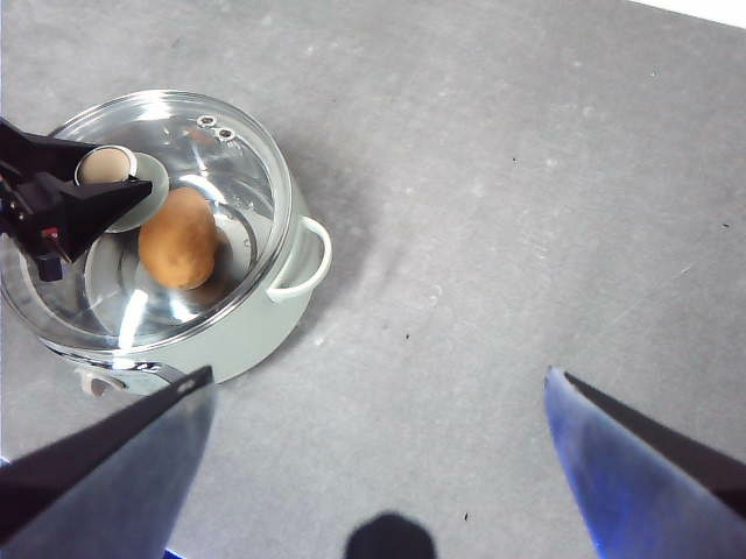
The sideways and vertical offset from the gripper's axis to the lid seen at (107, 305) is 252 mm left and 127 mm down.
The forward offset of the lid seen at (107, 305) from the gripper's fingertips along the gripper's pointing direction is 329 mm.
